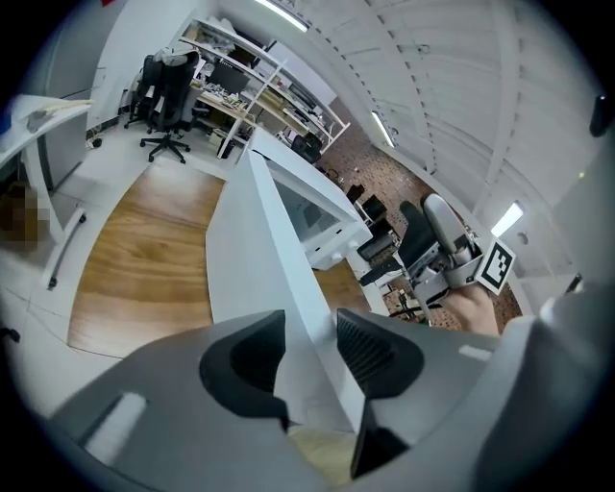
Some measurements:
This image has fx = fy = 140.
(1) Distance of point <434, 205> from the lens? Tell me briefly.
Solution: Measured from the camera, point <434, 205> is 13.1 centimeters away.
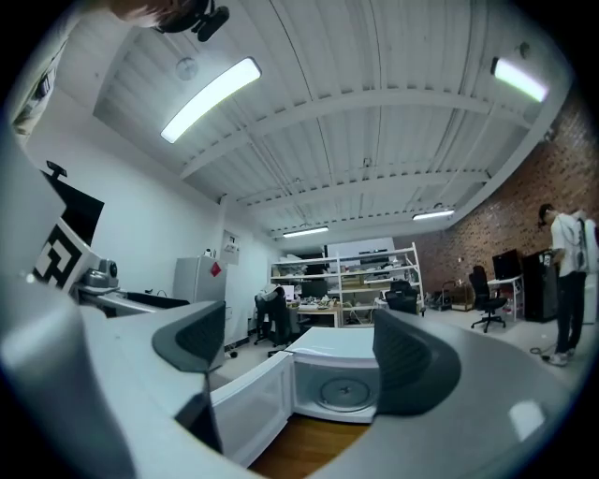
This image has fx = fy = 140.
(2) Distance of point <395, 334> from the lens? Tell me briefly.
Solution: Measured from the camera, point <395, 334> is 5.1 centimeters away.
